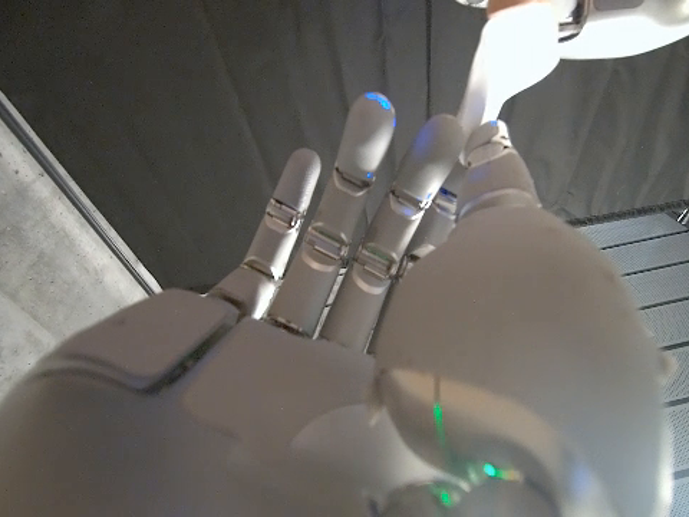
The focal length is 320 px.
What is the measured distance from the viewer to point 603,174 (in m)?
0.795

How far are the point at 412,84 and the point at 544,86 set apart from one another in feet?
0.930

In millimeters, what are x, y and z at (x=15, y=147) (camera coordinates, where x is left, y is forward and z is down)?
(606, 624, -188)

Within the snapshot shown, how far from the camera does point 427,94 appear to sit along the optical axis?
65.0 centimetres

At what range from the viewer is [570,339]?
4.9 centimetres

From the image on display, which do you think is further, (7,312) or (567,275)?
(7,312)

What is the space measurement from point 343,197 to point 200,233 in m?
0.758

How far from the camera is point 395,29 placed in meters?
0.582

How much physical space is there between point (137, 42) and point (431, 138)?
66.1cm

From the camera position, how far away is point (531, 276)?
0.182 feet

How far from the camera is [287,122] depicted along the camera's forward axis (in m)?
0.658

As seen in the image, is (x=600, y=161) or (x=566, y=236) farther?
(x=600, y=161)

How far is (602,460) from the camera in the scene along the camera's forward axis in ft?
0.137

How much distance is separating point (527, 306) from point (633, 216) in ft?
3.812

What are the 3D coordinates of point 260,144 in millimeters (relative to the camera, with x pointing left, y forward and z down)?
(173, 679, -218)

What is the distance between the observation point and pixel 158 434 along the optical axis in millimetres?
50

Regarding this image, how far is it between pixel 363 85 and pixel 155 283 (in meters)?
0.703

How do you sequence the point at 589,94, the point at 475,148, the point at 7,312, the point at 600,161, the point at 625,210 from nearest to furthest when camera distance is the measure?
the point at 475,148, the point at 7,312, the point at 589,94, the point at 600,161, the point at 625,210

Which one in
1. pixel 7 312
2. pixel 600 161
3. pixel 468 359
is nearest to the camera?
pixel 468 359

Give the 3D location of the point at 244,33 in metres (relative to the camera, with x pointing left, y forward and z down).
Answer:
(0.170, 0.568, -0.355)

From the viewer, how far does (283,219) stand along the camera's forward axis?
136 mm

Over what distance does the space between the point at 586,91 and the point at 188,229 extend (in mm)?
935
